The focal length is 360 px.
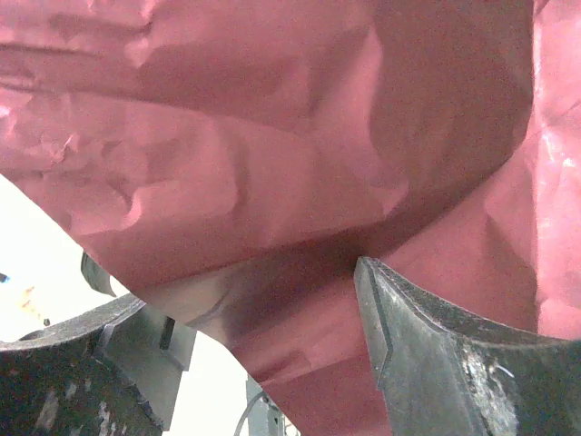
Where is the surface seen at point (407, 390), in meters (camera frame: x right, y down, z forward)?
(0.029, 0.043, 0.089)

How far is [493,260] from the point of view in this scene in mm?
170

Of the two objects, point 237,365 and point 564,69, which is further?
point 237,365

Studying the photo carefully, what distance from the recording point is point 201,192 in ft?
0.336

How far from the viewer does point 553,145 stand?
0.167 m

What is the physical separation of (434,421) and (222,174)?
0.081m

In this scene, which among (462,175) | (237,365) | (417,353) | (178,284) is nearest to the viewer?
(417,353)

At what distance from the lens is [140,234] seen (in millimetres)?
96

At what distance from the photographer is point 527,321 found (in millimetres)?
175

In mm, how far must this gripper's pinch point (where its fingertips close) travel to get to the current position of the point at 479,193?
102

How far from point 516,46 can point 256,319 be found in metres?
0.165

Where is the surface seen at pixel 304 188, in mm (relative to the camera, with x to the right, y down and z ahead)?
(4, -11, 117)

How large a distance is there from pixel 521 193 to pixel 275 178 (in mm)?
132

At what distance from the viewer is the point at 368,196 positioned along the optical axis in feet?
0.420

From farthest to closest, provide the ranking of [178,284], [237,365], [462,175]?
[237,365], [462,175], [178,284]

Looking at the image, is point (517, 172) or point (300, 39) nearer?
point (300, 39)

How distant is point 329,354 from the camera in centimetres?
14.5

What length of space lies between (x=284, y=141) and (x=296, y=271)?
0.148 ft

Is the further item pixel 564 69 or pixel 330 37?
pixel 564 69

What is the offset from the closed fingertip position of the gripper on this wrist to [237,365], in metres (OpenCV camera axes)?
(-0.057, 0.143, 0.248)

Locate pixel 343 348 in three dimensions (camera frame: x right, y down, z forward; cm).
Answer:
(2.1, 5.3, 14.7)

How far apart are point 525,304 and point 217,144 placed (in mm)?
167

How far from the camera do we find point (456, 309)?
0.088 m

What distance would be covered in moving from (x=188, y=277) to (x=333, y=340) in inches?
2.80

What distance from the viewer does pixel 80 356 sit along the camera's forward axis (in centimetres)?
6.6

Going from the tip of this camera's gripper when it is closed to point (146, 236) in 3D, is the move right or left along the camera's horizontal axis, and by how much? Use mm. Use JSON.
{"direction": "left", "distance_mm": 34}

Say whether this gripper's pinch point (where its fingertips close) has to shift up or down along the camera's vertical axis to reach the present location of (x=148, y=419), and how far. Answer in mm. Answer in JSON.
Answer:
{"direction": "down", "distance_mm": 34}
